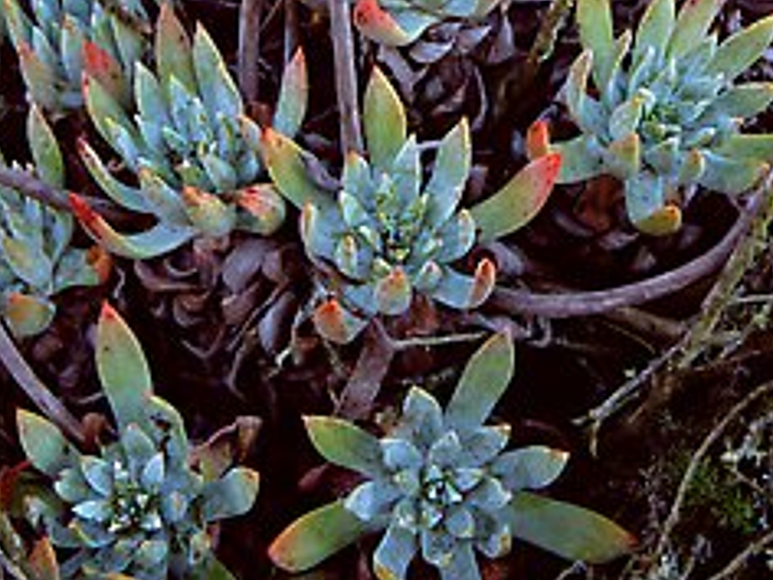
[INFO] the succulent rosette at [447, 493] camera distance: 105.9 cm
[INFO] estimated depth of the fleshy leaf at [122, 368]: 107.7 cm
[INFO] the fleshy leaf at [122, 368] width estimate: 1.8 cm
